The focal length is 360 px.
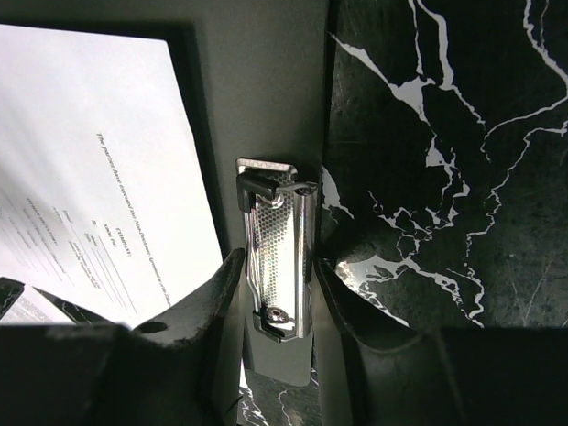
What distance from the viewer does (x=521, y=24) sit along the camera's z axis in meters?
0.078

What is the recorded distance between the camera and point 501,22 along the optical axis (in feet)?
0.261

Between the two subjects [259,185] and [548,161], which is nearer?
[548,161]

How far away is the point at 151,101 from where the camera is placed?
13.0 centimetres

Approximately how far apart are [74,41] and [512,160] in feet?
0.483

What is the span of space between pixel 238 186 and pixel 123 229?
94 mm

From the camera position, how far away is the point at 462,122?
9.5cm

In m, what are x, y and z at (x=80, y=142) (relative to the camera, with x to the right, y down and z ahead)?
(-0.091, -0.031, 0.159)

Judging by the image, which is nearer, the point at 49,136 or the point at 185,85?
the point at 185,85

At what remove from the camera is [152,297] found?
0.738ft

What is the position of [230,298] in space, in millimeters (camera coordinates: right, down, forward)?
(-14, 23, 96)

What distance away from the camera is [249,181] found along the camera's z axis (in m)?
0.125

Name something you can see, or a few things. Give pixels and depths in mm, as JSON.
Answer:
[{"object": "folder", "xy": [254, 94], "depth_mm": 113}, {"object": "metal clip", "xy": [279, 255], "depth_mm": 144}]

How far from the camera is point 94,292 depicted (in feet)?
0.845

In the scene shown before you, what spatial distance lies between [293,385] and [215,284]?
154mm

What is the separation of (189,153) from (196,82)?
0.095 ft

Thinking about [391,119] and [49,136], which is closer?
[391,119]

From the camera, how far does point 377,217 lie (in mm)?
124
